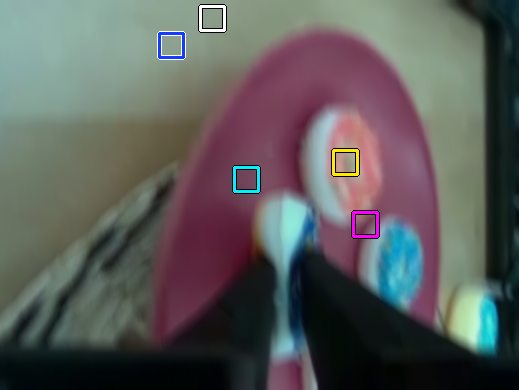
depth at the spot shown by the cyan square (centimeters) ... 13.3
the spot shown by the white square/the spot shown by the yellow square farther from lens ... spot shown by the yellow square
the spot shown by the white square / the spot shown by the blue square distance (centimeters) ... 2.2
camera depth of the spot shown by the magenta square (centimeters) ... 19.3
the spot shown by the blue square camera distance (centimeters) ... 12.0
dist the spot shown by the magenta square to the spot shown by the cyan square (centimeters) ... 8.5
